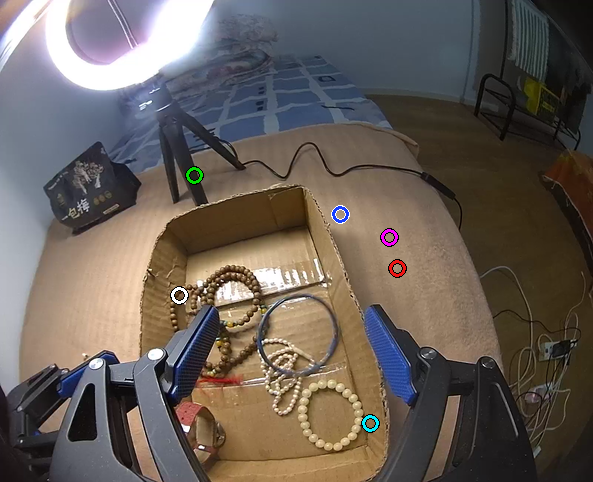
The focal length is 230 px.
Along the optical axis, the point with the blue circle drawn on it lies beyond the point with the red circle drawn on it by 50 millimeters.
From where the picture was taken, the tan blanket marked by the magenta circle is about 245 millimeters away.
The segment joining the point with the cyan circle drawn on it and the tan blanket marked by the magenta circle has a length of 194 millimeters.
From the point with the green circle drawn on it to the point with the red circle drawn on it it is 261 millimeters.
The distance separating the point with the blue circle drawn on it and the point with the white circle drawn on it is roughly 210 millimeters.
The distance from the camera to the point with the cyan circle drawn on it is 127 millimeters.
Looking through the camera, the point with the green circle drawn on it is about 257 millimeters away.
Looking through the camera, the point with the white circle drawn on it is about 224 millimeters away.
